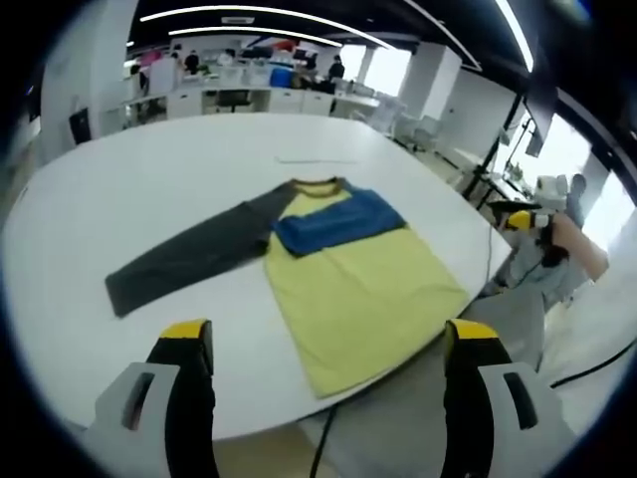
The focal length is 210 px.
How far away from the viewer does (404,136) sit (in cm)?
335.0

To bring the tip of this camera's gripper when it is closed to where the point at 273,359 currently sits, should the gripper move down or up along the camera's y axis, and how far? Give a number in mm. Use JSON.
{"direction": "down", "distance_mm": 108}

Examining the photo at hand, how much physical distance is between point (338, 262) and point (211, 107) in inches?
134.32

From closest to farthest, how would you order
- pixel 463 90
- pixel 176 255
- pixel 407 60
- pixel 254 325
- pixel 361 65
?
pixel 254 325 → pixel 176 255 → pixel 463 90 → pixel 407 60 → pixel 361 65

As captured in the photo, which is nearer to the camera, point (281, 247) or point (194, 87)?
point (281, 247)

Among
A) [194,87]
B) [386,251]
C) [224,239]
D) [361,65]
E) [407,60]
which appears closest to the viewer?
[224,239]

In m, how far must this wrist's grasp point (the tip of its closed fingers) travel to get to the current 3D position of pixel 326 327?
0.17

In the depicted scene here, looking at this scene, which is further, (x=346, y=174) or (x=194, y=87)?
(x=194, y=87)

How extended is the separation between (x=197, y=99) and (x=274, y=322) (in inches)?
93.79

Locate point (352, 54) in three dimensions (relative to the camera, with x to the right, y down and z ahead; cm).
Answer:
(98.8, -683.2, 583.9)

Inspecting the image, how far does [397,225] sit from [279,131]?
0.62 meters

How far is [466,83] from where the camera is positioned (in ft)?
10.57

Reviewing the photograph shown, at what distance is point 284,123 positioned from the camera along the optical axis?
87.5 centimetres

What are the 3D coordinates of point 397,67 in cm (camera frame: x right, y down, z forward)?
(219.7, -517.0, 477.1)

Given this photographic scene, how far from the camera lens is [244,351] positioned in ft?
0.73

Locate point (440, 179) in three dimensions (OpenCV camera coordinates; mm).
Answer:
(537, -256, 875)

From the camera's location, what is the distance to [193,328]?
0.08 m

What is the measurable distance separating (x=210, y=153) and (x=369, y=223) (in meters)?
0.51

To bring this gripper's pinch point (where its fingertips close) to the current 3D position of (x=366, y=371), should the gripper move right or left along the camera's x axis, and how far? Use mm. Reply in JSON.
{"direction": "right", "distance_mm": 56}

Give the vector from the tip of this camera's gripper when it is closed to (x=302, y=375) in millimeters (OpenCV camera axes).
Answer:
(-28, 126, 94)

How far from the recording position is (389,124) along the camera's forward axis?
91.75 inches

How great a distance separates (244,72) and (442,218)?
8.020 feet

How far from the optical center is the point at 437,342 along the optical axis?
0.990 ft

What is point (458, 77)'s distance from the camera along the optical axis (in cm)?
332.0

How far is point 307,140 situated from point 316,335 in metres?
0.71

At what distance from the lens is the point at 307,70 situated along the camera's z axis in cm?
336.1

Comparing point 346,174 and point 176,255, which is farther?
point 346,174
